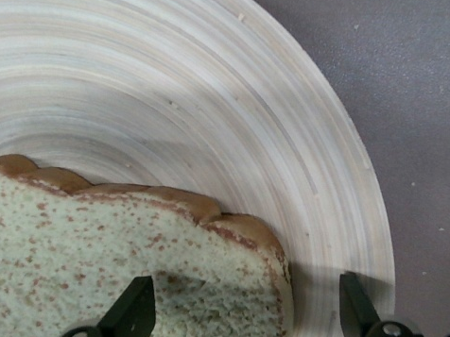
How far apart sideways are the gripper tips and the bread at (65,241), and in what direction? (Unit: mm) 78 mm to the left
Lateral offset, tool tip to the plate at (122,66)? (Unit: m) 0.050 m to the left
